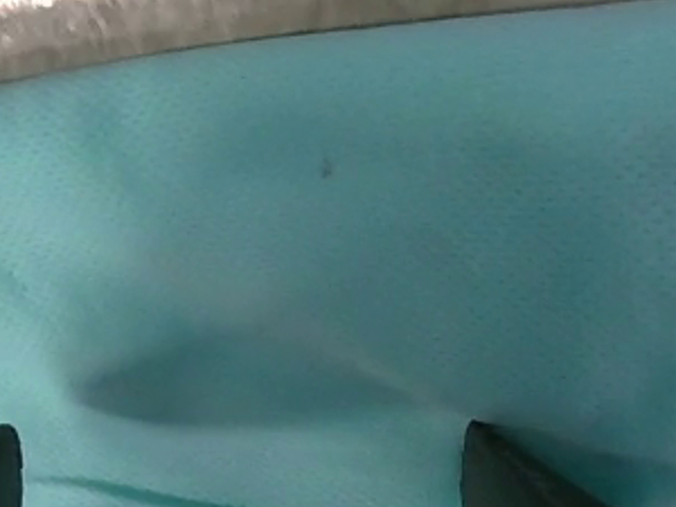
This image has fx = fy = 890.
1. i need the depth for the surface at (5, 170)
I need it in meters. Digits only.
0.140
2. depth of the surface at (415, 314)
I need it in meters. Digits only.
0.139
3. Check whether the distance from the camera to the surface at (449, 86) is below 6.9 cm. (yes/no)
No
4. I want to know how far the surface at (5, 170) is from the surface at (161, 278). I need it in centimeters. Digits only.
3.0
